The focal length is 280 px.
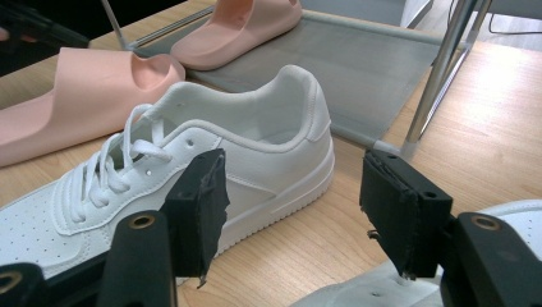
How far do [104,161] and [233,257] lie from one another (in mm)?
114

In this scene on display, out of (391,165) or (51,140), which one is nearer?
(391,165)

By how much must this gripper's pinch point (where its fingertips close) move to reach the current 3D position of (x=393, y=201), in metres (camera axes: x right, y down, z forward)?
(0.027, 0.008, -0.032)

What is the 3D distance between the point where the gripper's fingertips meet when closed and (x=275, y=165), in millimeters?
74

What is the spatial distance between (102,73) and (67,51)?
48mm

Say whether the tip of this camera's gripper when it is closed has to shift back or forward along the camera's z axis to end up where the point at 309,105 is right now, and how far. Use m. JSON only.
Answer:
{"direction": "forward", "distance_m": 0.080}

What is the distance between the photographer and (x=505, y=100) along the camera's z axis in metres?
0.315

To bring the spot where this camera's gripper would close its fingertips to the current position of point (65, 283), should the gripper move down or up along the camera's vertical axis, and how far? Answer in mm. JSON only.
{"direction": "down", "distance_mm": 21}

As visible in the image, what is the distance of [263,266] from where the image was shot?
20.7 centimetres

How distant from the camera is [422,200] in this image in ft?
0.226

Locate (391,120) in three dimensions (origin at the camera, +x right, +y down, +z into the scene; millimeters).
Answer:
(132, -35, 303)

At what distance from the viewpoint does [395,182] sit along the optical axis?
8.0 centimetres

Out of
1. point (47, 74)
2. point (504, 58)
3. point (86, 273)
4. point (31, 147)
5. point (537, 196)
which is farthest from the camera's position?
point (47, 74)

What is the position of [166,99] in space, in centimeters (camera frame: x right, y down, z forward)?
(-7.1, -3.7, 19.0)

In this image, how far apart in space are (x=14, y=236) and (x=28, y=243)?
0.044 feet

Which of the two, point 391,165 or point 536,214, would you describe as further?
point 536,214

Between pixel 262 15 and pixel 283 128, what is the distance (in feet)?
0.852

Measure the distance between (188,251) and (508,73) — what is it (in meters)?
0.443

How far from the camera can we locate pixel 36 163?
0.306m

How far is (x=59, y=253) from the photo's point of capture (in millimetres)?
165

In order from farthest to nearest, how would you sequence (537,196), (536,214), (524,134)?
(524,134) → (537,196) → (536,214)

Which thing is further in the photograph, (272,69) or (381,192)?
(272,69)

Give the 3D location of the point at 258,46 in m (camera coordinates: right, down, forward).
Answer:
(-0.019, -0.171, 0.447)

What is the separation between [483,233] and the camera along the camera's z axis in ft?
0.200

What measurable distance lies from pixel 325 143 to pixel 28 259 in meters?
0.205

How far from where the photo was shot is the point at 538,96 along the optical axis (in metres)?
0.315

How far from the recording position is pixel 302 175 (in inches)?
8.18
